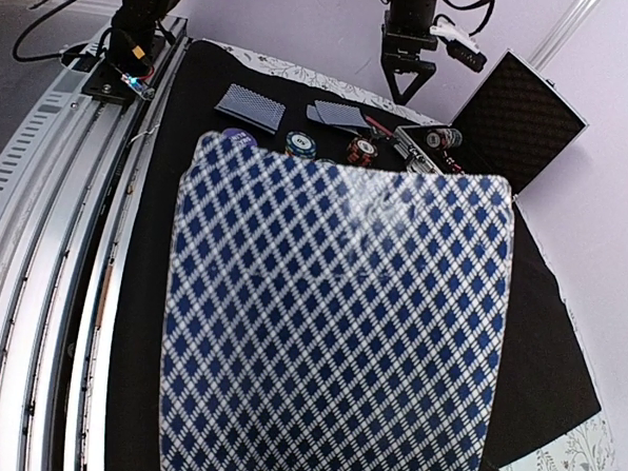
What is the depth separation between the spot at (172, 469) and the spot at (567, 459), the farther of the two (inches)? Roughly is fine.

11

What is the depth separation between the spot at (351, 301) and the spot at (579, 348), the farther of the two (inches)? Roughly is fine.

17

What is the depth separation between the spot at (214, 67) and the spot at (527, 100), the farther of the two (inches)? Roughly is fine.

3

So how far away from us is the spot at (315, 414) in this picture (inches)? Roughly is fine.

2

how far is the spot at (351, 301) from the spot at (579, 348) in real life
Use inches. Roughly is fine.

26

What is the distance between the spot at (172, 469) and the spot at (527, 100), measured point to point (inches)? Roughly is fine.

27

